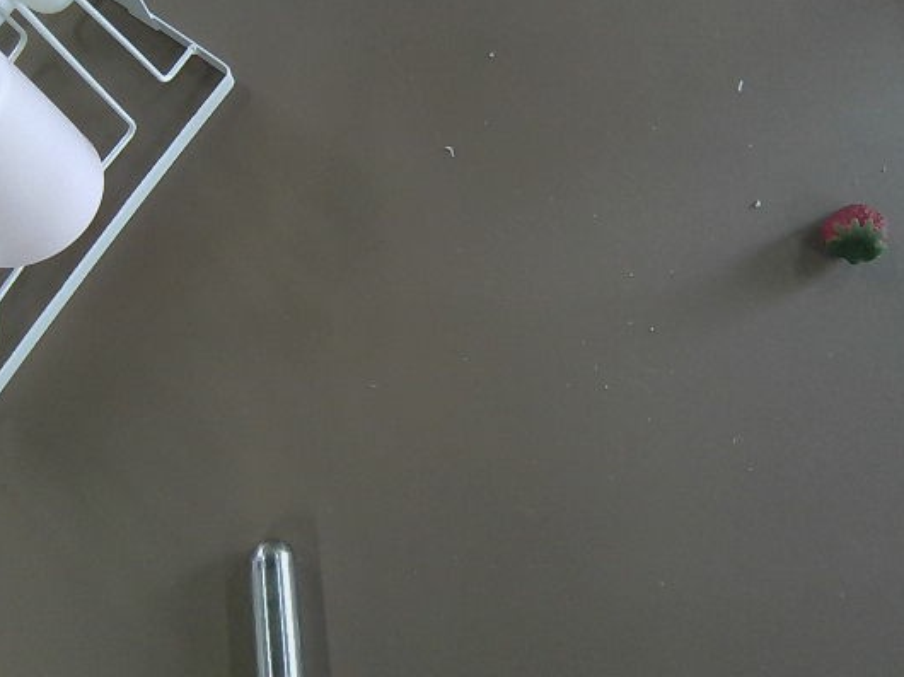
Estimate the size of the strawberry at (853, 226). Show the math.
Physical span ≈ 3.2 cm
Edges: (853, 205), (853, 263)
Span in pixels = 263 − 205 = 58 px
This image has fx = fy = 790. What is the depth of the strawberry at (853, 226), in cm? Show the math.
Distance = focal length × physical span ÷ span in pixels = 790 × 3.2 ÷ 58 = 43.6 cm
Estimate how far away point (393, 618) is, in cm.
40.4
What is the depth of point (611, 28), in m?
0.47
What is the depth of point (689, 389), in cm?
43.2
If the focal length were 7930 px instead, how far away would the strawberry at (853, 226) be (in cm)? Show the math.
Distance = focal length × physical span ÷ span in pixels = 7930 × 3.2 ÷ 58 = 437.5 cm
